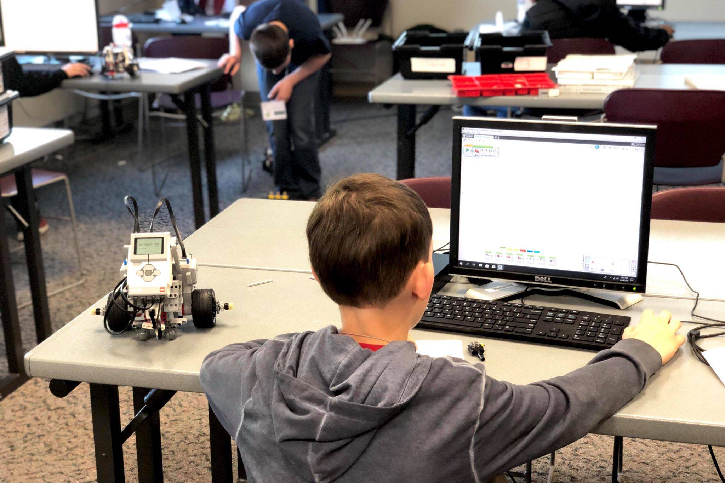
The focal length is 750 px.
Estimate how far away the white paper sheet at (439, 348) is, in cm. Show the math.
Edge pixels: (416, 346), (463, 349)
Physical span ≈ 7.8 cm
Span in pixels = √((463 − 416)² + (349 − 346)²) = 47 px
Distance = focal length × physical span ÷ span in pixels = 750 × 7.8 ÷ 47 = 124.5 cm
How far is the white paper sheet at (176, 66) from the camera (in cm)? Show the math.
Edge pixels: (138, 65), (207, 65)
Physical span ≈ 33.9 cm
Span in pixels = 207 − 138 = 69 px
Distance = focal length × physical span ÷ span in pixels = 750 × 33.9 ÷ 69 = 368.5 cm
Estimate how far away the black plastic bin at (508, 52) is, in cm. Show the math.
Edge pixels: (474, 47), (551, 44)
Physical span ≈ 33.0 cm
Span in pixels = √((551 − 474)² + (47 − 44)²) = 77 px
Distance = focal length × physical span ÷ span in pixels = 750 × 33.0 ÷ 77 = 321.4 cm
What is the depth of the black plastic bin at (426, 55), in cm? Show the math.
Edge pixels: (392, 46), (465, 48)
Physical span ≈ 32.1 cm
Span in pixels = √((465 − 392)² + (48 − 46)²) = 73 px
Distance = focal length × physical span ÷ span in pixels = 750 × 32.1 ÷ 73 = 329.8 cm
